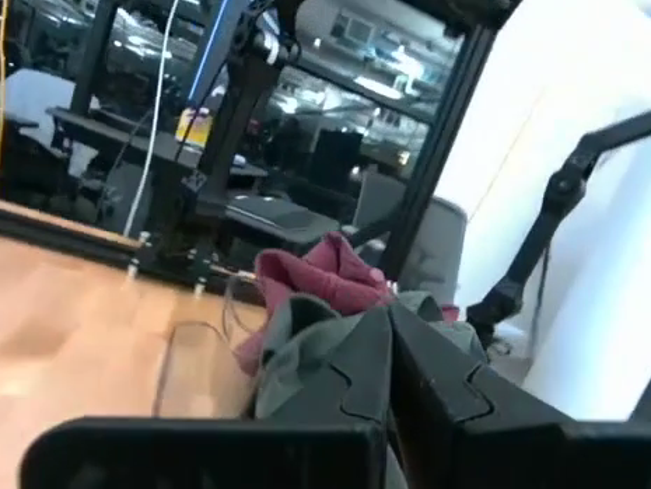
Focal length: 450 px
Find the depth of the gray cap at (289, 356). (Unit: feet) No need to be exact.
1 foot.
What's the z-distance of point (527, 362) from the camera? (Unit: feet) No need to be exact.
11 feet.
depth from camera for point (626, 278)
(Unit: feet) No need to be exact.
10 feet.
What is the depth value of point (363, 109)? (Unit: feet) No need to be exact.
12 feet.
